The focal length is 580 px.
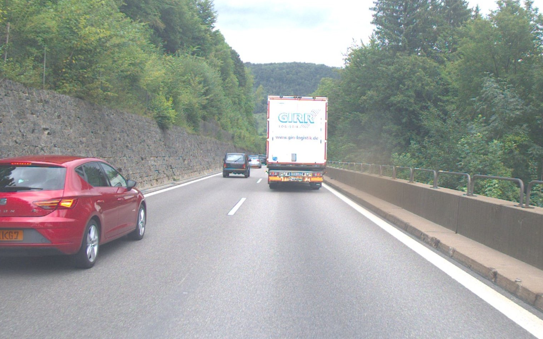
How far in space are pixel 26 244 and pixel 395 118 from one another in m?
44.8

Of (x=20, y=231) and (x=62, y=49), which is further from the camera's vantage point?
(x=62, y=49)

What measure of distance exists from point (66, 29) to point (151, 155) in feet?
32.0

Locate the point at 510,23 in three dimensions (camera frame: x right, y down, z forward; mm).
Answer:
(12314, -7168, 28920)

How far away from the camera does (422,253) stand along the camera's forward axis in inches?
361

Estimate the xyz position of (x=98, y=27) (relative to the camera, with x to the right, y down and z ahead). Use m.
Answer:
(-6.02, -4.74, 20.44)

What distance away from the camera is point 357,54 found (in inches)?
2916

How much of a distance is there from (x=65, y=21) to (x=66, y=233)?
13613 millimetres

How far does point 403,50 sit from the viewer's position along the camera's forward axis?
53777 mm

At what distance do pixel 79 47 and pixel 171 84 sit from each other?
55.1ft

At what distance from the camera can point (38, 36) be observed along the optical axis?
53.8 feet

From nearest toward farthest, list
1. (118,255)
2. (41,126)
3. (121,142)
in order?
1. (118,255)
2. (41,126)
3. (121,142)

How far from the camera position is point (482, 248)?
893cm

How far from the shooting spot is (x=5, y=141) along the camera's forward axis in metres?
13.5

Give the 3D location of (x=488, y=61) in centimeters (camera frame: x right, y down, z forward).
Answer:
(1200, -568, 3112)

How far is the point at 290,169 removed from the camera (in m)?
27.5

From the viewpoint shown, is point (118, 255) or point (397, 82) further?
point (397, 82)

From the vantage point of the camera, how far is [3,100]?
13899 millimetres

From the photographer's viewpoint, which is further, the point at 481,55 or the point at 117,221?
the point at 481,55

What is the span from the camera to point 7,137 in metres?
13.7

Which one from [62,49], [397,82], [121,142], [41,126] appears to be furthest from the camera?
[397,82]

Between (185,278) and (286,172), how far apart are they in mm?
16918

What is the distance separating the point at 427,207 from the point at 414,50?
4219 centimetres
